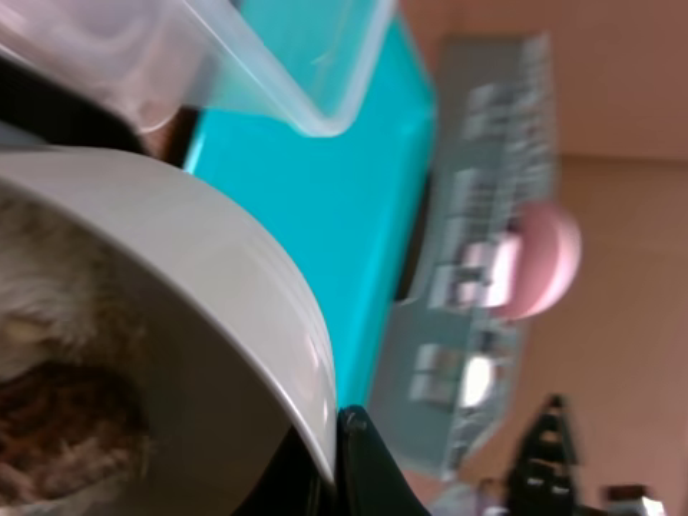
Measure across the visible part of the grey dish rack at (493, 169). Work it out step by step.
True size ≈ 46.7 cm
Opposite edges: (425, 471), (515, 38)
Apparent size = sqrt((515 - 425)^2 + (471 - 38)^2) = 442 px
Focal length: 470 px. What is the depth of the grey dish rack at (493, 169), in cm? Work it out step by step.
Distance from the camera = focal length * true size / apparent size = 470 * 46.7 / 442 = 49.7 cm
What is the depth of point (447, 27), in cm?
54.6
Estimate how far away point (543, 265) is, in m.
0.642
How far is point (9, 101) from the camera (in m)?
0.148
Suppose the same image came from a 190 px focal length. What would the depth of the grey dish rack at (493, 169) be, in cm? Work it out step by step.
Distance from the camera = focal length * true size / apparent size = 190 * 46.7 / 442 = 20.1 cm
